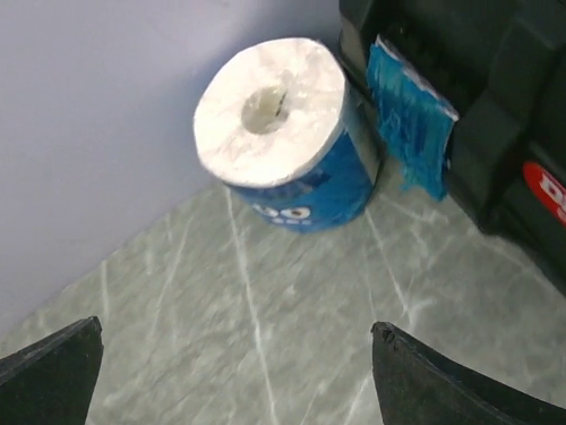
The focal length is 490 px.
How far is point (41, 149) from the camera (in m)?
0.34
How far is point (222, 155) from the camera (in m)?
0.33
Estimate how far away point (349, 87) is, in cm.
30.4
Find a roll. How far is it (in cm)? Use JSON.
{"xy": [280, 129], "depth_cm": 31.3}
